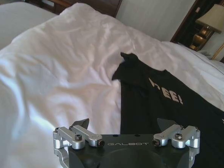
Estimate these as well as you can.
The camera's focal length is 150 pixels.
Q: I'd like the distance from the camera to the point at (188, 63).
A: 119 cm
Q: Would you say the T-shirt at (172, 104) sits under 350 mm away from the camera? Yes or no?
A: no
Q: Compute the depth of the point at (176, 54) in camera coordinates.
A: 130 cm
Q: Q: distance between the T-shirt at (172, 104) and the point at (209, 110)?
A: 18 cm
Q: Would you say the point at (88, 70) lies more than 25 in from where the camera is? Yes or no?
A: no
